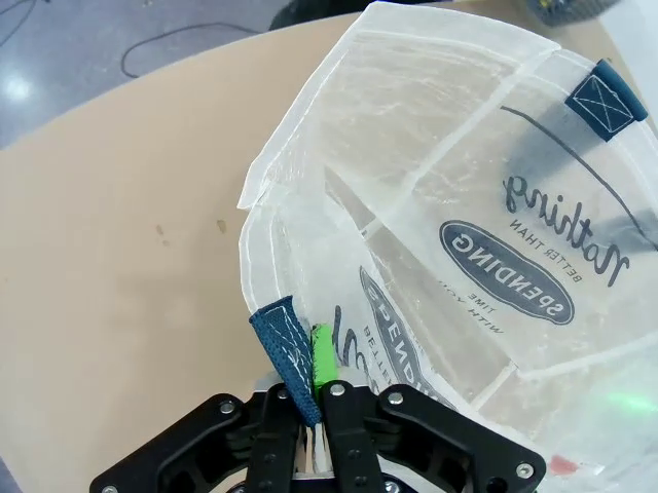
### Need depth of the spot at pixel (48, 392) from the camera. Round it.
Around 0.28 m.

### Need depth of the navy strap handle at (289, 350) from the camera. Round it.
Around 0.12 m.

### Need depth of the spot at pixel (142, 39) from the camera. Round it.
Around 1.20 m.

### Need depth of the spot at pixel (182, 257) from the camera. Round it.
Around 0.33 m.

